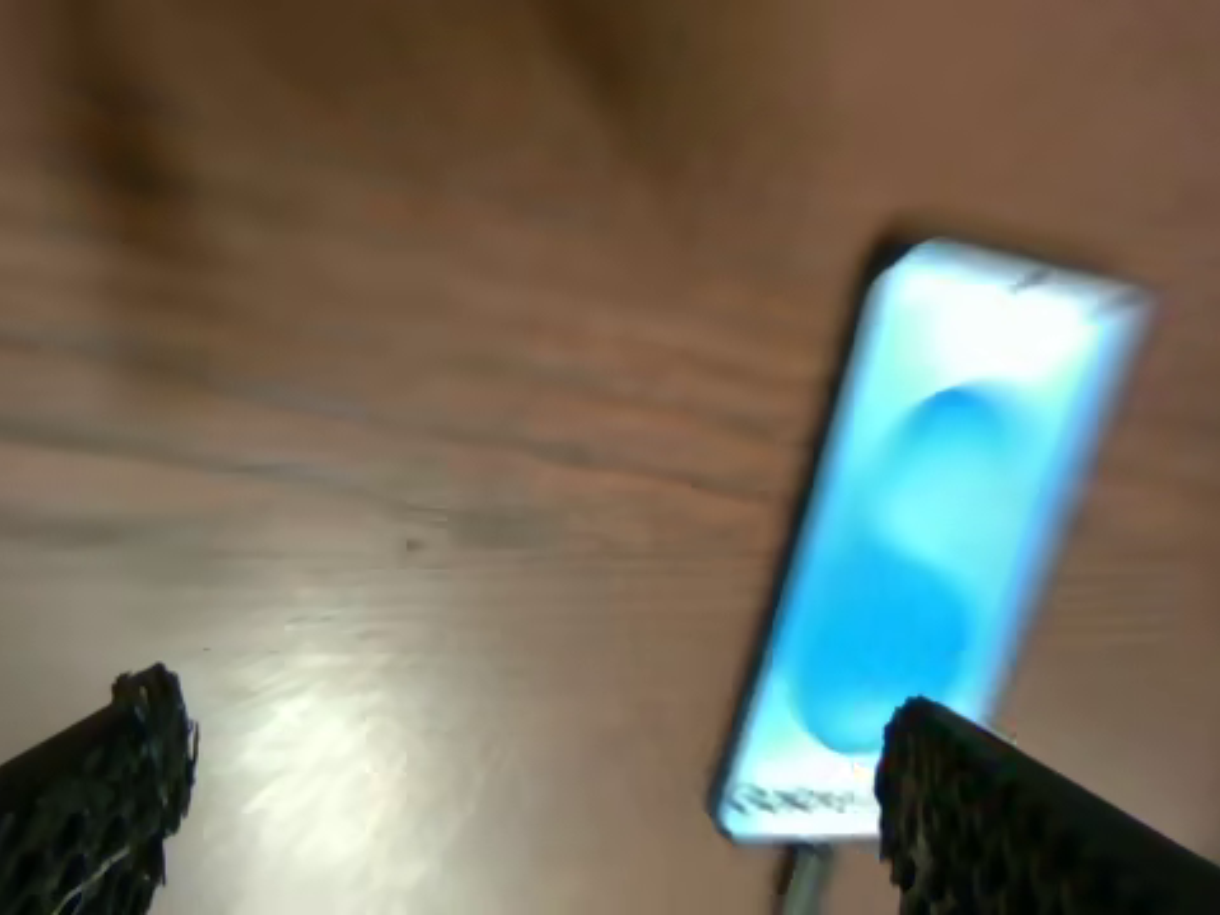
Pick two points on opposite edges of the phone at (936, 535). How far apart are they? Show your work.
Physical size ~ 16.0 cm
Edge pixels: (846, 838), (1019, 258)
Size in pixels = sqrt((1019 - 846)**2 + (838 - 258)**2) = 605 px
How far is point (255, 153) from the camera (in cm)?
14.7
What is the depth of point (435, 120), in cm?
15.4
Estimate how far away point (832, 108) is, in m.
0.176
